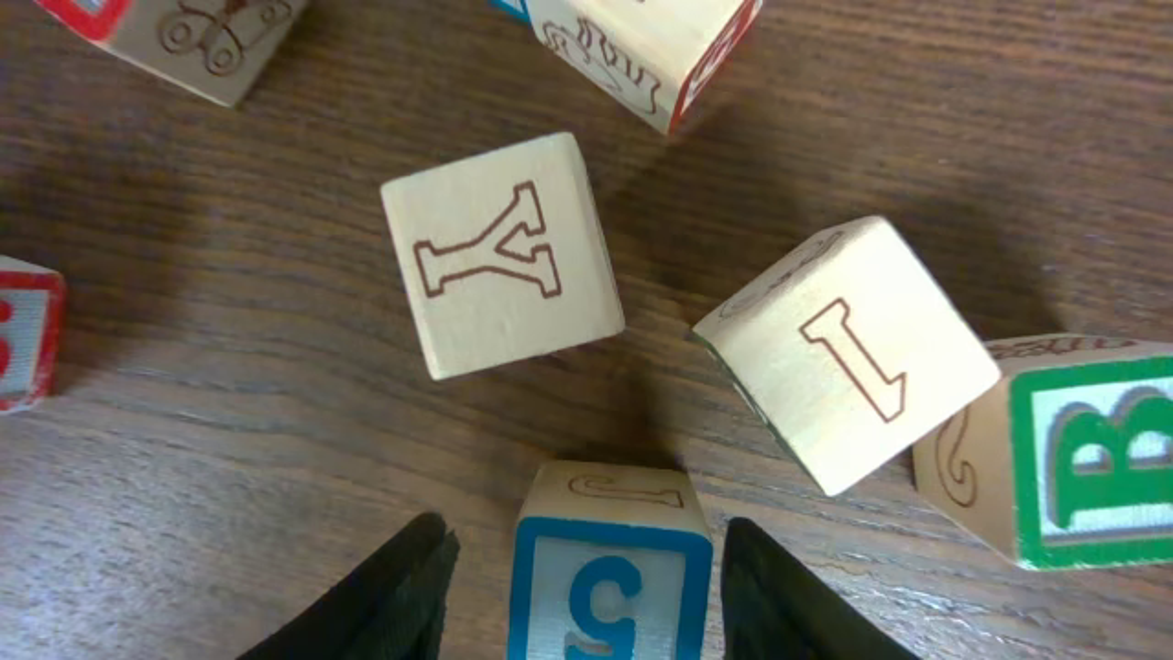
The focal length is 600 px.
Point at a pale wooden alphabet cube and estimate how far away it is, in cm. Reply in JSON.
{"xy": [849, 349], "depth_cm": 8.5}
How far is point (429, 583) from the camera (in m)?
0.086
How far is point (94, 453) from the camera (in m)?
0.127
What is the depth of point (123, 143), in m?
0.123
